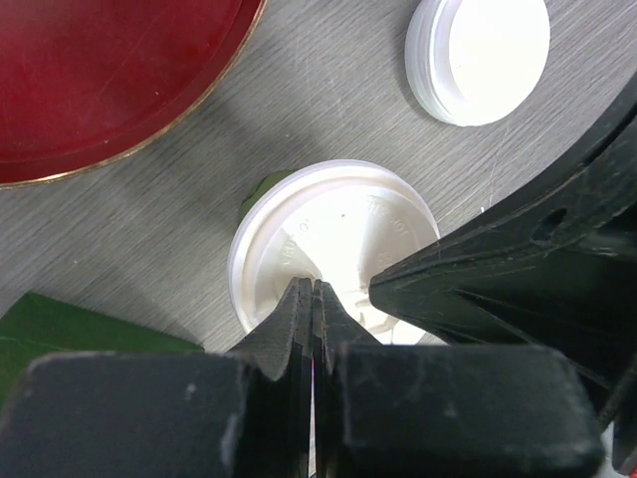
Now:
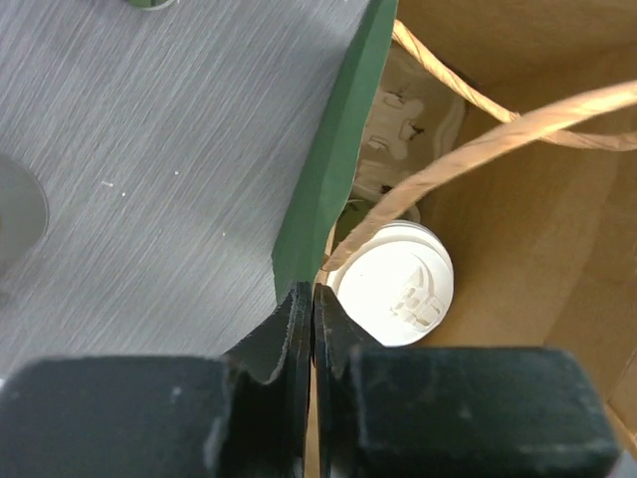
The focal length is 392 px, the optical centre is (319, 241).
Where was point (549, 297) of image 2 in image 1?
out of view
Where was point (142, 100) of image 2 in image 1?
out of view
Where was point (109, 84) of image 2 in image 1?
out of view
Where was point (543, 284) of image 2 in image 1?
out of view
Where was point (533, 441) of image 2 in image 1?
on the gripper
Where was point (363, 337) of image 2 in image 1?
on the gripper
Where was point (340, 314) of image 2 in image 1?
on the gripper
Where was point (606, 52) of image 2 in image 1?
out of view
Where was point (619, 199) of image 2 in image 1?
out of view
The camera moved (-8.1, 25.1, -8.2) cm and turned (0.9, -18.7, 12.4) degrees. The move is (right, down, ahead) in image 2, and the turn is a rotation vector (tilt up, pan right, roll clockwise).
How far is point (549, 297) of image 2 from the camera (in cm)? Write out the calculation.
In image 1: out of view, so can't triangulate
Depth by eye ≈ 19.5 cm
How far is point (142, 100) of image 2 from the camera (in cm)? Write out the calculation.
In image 1: out of view, so can't triangulate
Depth by eye ≈ 35.6 cm
